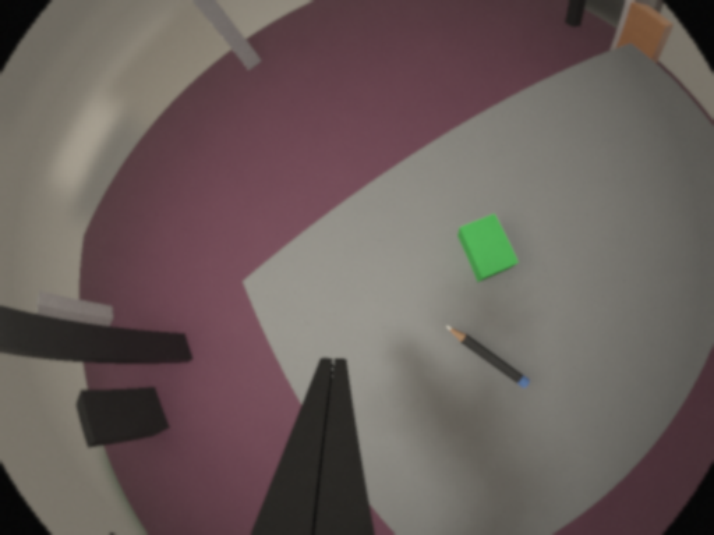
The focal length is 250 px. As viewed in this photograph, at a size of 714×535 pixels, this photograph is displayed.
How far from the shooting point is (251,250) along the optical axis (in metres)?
1.262

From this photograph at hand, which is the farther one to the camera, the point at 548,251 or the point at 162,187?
the point at 162,187

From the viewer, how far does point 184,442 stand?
44.61 inches

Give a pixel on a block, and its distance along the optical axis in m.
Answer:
(487, 247), 0.205 m

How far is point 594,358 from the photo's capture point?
0.164m

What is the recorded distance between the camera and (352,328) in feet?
0.812

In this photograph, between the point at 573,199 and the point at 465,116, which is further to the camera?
the point at 465,116

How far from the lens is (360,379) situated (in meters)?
0.233

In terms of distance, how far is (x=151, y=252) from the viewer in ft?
5.327

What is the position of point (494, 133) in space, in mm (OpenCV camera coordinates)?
(171, -167, 250)

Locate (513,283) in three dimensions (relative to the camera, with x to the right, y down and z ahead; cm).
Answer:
(15.2, 1.6, 21.1)

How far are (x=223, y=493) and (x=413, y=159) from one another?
1.942 metres

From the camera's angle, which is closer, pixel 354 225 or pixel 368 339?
pixel 368 339

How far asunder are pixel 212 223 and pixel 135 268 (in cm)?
116.1

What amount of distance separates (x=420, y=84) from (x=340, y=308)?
5.145ft

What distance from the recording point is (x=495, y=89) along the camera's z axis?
1.077 metres

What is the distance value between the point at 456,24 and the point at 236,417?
3269mm

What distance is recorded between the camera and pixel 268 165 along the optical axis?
1385 millimetres

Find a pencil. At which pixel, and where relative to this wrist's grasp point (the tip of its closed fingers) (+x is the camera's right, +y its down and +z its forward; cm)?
[491,358], offset (13.3, 3.2, 6.7)
